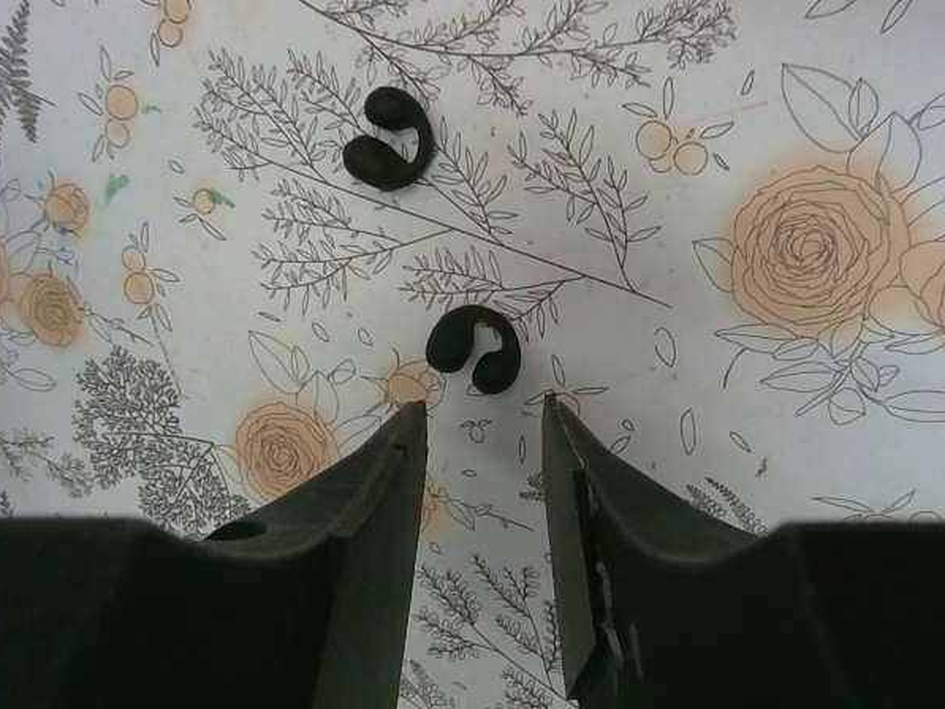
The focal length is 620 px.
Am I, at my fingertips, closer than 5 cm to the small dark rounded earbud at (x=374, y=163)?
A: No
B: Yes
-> A
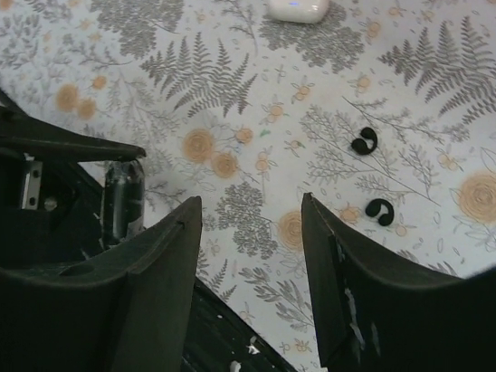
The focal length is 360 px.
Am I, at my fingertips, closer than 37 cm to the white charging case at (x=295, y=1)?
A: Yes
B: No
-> A
